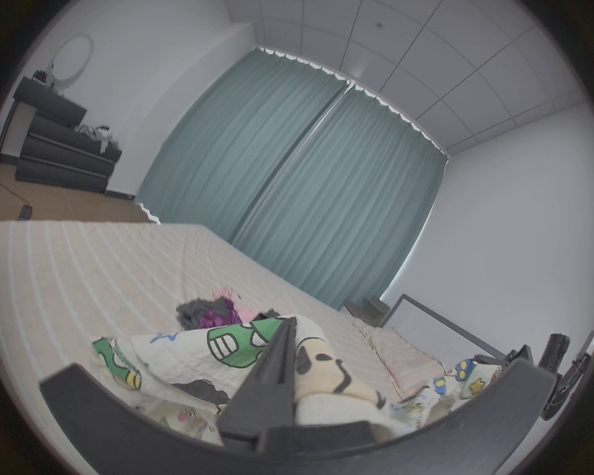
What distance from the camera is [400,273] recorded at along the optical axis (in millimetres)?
1630

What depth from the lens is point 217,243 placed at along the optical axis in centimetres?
113.8

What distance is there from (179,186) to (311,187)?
1542 mm

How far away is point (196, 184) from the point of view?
1.597m

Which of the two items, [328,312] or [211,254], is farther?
[328,312]

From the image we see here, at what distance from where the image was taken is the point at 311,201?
161.4cm

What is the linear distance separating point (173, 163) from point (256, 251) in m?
1.522

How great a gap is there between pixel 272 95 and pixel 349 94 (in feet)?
3.174

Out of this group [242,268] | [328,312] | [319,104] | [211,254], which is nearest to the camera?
[211,254]

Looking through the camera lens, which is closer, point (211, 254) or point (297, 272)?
point (211, 254)

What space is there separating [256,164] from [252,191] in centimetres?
30.2

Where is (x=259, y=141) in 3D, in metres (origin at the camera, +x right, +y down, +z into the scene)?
(-0.407, -1.053, 1.573)

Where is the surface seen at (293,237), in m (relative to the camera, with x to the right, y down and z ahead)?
(-0.032, 0.008, 1.631)

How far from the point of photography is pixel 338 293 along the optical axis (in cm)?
167.9

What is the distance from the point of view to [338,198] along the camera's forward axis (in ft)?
5.314

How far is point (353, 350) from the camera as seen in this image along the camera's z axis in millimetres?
756

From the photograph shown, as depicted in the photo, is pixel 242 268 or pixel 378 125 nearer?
pixel 242 268

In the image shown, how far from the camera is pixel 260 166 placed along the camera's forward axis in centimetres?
159.0

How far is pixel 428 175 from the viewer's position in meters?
1.627

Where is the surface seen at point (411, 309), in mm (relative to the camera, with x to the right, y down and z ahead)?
(1060, 671, 1204)

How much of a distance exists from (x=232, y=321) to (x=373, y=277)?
66.28 inches

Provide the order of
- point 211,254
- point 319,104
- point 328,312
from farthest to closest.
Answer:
point 319,104 → point 328,312 → point 211,254

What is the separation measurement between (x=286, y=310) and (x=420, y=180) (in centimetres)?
211.0
